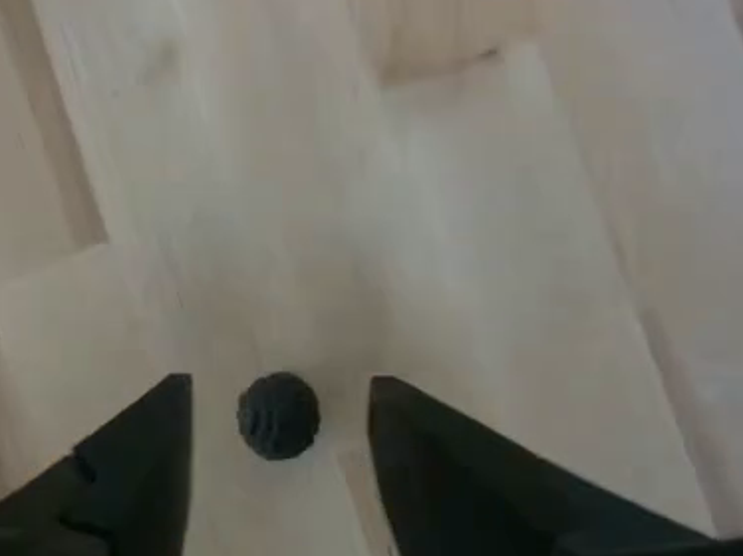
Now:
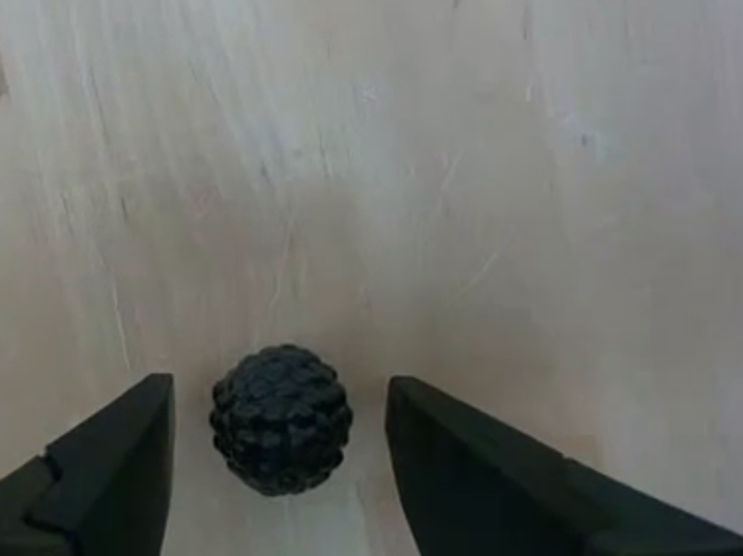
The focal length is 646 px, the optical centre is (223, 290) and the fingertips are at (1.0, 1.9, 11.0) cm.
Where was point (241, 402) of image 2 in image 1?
[252, 405]
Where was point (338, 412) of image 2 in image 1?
[310, 406]
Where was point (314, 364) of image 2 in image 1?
[296, 380]
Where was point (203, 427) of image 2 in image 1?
[231, 421]
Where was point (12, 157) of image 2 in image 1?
[113, 275]
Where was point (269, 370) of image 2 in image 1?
[269, 385]
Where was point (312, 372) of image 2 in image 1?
[294, 385]
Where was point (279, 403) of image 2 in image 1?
[276, 404]
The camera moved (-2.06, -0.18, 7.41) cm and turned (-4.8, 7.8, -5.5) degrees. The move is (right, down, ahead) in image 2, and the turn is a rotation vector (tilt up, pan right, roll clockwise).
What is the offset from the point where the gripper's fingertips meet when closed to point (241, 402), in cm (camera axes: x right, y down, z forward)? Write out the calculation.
In image 1: (252, 405)
Lens distortion: small
With the camera's turn undone = (252, 405) rotated by (4.8, -7.8, 5.5) degrees = (156, 348)
Disparity in x = 156 - 241 = -85 px
Pixels from centre = 156 - 223 = -67 px
Depth = (focal length · move right - pixels from centre · move ahead) / disparity = (646 · (-2.06) - (-67) · 7.41) / (-85) = (-1330.76 - (-496.47)) / (-85) = -834.29 / (-85) = 9.8 cm
Right of the camera = (x - centre x) · depth / focal length = (241 - 223) · 9.8 / 646 = 0.3 cm
Down from the camera = (y - centre y) · depth / focal length = (402 - 290) · 9.8 / 646 = 1.7 cm
From the fingertips = (right, down, depth) - fingertips = (0.3, 1.7, 9.8) - (1.0, 1.9, 11.0) = (-0.7, -0.2, -1.2) cm
Would closing now pinch that exact spot? yes
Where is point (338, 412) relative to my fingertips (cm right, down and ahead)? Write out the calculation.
In image 1: (310, 406)
Lens distortion: small
With the camera's turn undone = (310, 406) rotated by (4.8, -7.8, 5.5) degrees = (212, 354)
Disparity in x = 212 - 338 = -126 px
Pixels from centre = 212 - 223 = -11 px
Depth = (focal length · move right - pixels from centre · move ahead) / disparity = (646 · (-2.06) - (-11) · 7.41) / (-126) = (-1330.76 - (-81.51)) / (-126) = -1249.25 / (-126) = 9.9 cm
Right of the camera = (x - centre x) · depth / focal length = (338 - 223) · 9.9 / 646 = 1.8 cm
Down from the camera = (y - centre y) · depth / focal length = (412 - 290) · 9.9 / 646 = 1.9 cm
From the fingertips = (right, down, depth) - fingertips = (1.8, 1.9, 9.9) - (1.0, 1.9, 11.0) = (0.8, 0.0, -1.1) cm
Would closing now pinch that exact spot? yes
